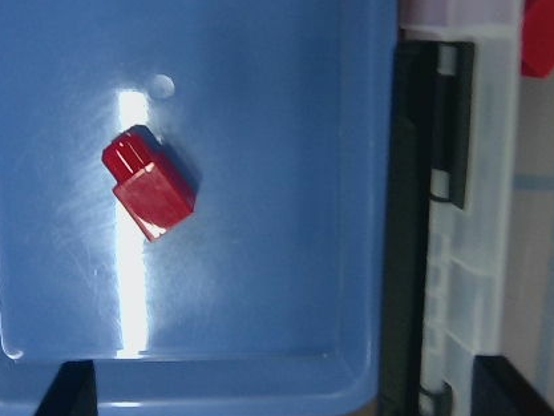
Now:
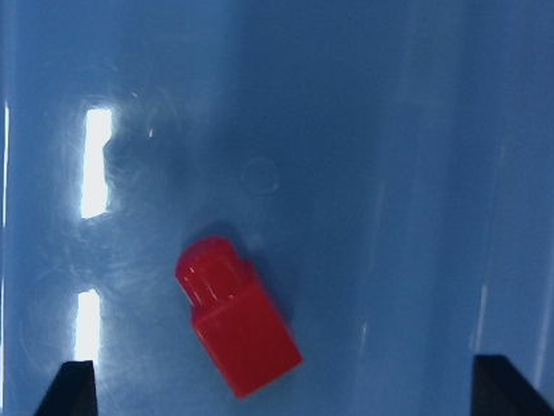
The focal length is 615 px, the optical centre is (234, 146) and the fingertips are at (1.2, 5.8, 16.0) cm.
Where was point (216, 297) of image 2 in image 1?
[131, 170]
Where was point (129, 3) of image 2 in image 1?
out of view
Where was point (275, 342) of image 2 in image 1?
[174, 199]
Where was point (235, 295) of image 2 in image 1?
[142, 168]
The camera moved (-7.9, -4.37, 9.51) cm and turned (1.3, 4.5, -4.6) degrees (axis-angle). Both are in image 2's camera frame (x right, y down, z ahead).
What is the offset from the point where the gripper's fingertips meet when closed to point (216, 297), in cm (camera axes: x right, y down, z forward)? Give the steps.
Same point in image 1: (131, 170)
Lens distortion: small
Without the rotation = (131, 170) rotated by (-1.3, -4.5, 4.6) degrees = (78, 174)
Shift in x = 78 - 216 = -138 px
Pixels from centre = 78 - 234 = -156 px
Depth = (focal length * move right - pixels from centre * move ahead) / shift = (615 * (-7.9) - (-156) * 9.51) / (-138) = (-4858.5 - (-1483.56)) / (-138) = -3374.94 / (-138) = 24.5 cm
Right of the camera = (x - centre x) * depth / focal length = (216 - 234) * 24.5 / 615 = -0.7 cm
Down from the camera = (y - centre y) * depth / focal length = (297 - 146) * 24.5 / 615 = 6.0 cm
From the fingertips = (right, down, depth) - fingertips = (-0.7, 6.0, 24.5) - (1.2, 5.8, 16.0) = (-1.9, 0.2, 8.5) cm
Between the fingers? no
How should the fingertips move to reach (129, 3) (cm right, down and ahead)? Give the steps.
Same point in image 1: out of view, so can't triangulate
Depth by eye: about 24.6 cm
Right of the camera = (x - centre x) * depth / focal length = (129 - 234) * 24.6 / 615 = -4.2 cm
Down from the camera = (y - centre y) * depth / focal length = (3 - 146) * 24.6 / 615 = -5.7 cm
From the fingertips = (right, down, depth) - fingertips = (-4.2, -5.7, 24.6) - (1.2, 5.8, 16.0) = (-5.4, -11.5, 8.6) cm
Between the fingers? no
